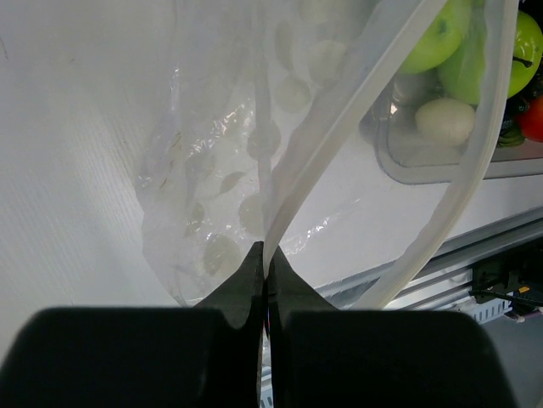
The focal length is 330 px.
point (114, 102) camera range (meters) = 0.288
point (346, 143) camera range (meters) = 0.356
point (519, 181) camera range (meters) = 0.436
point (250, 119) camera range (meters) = 0.320
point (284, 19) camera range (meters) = 0.299
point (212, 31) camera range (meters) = 0.288
